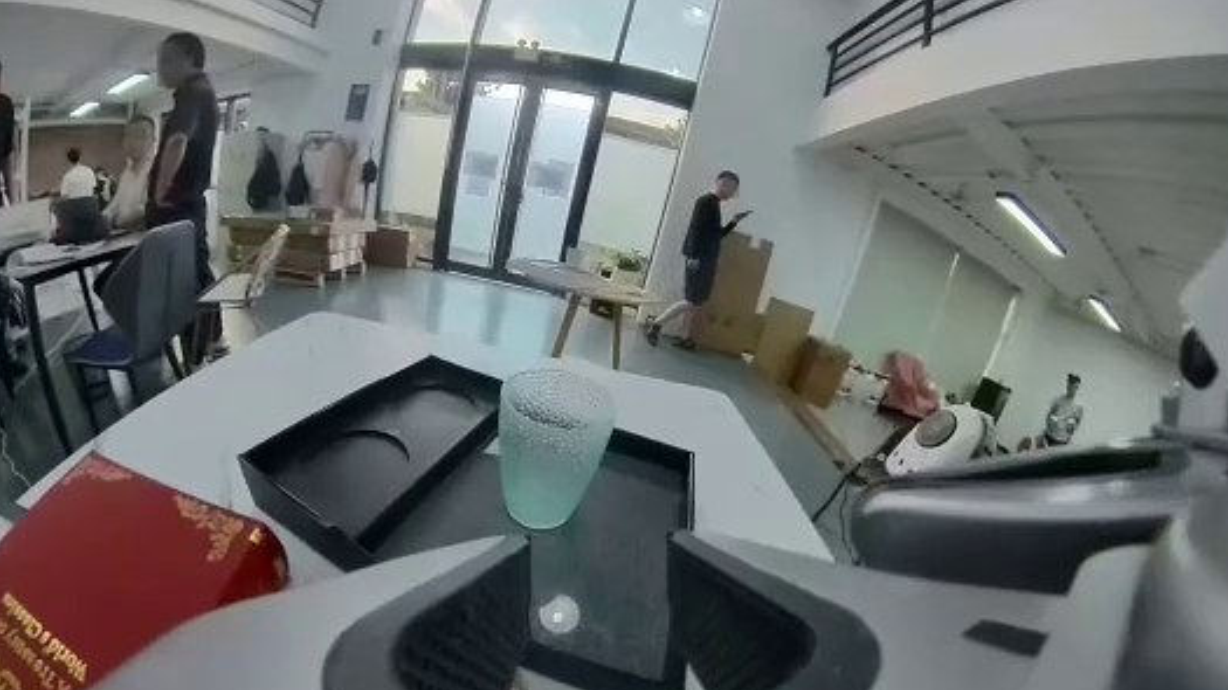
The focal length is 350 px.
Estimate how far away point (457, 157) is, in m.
3.483
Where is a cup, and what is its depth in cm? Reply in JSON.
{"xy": [555, 412], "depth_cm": 22.4}
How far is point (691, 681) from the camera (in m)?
0.162
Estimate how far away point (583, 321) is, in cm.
340.1
